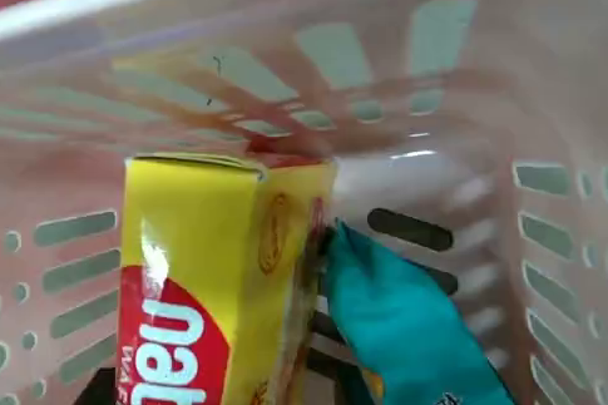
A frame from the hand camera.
Prompt: The teal snack at pixel x=408, y=332: how do the jaws need to move on all three axes to get there?
Response: right by 0.056 m; up by 0.016 m; back by 0.001 m

